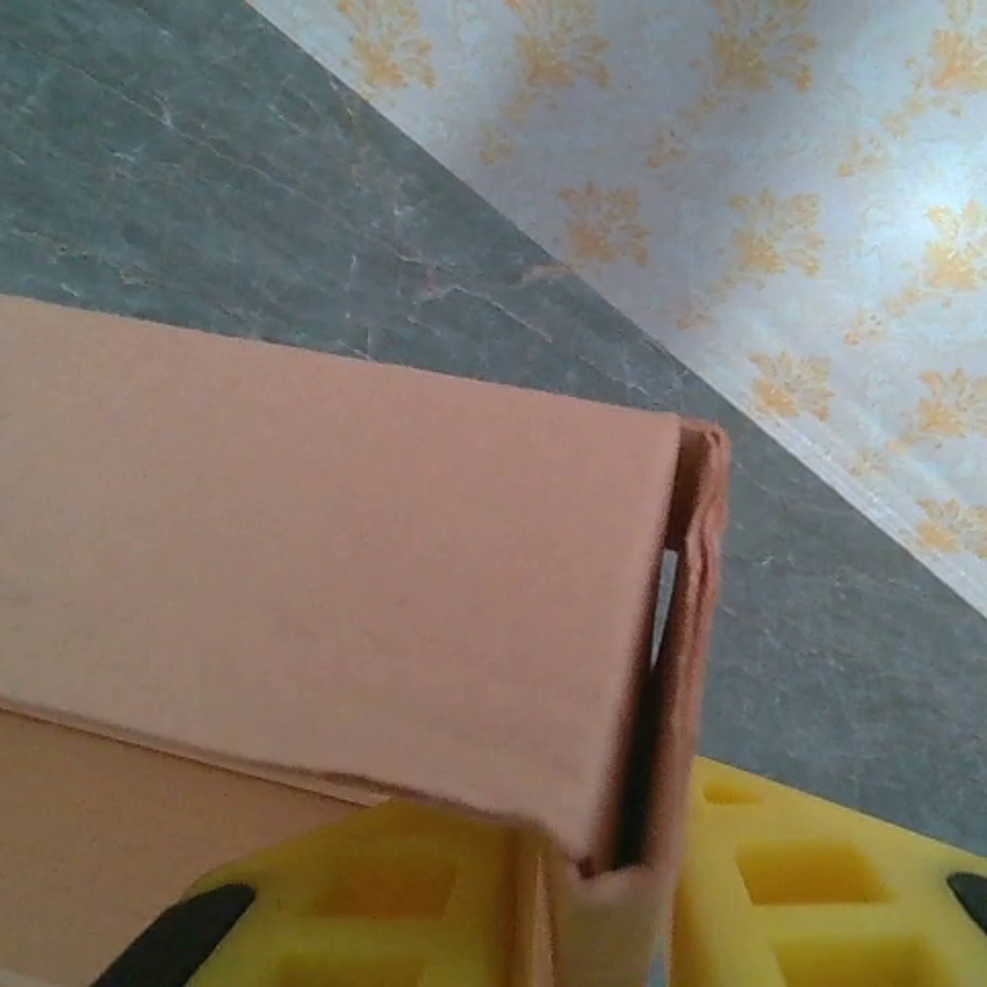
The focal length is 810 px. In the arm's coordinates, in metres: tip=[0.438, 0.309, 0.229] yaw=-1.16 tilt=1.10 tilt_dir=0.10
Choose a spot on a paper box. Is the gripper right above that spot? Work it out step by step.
Paper box: pixel (299, 558)
Spot straight below the gripper: (236, 910)
Offset right in the image ~ -0.041 m (measured parallel to the ground, though from here the point appears right of the landing spot)
Offset up in the image ~ 0.011 m
Image right, in the arm's axes = (cos(yaw), sin(yaw)) = (cos(-1.16), sin(-1.16)) = (0.399, -0.917)
Image up, in the arm's axes = (-sin(yaw), cos(yaw)) = (0.917, 0.399)
Move = offset right * image right + offset up * image up = -0.041 * (0.399, -0.917) + 0.011 * (0.917, 0.399) = (-0.006, 0.042) m
Target = tip + move = (0.438, 0.309) + (-0.006, 0.042) = (0.432, 0.351) m
Length of the move = sqrt((-0.006)**2 + 0.042**2) = 0.042 m
Lined up (within 0.02 m)? 0.042 >= 0.02, so no
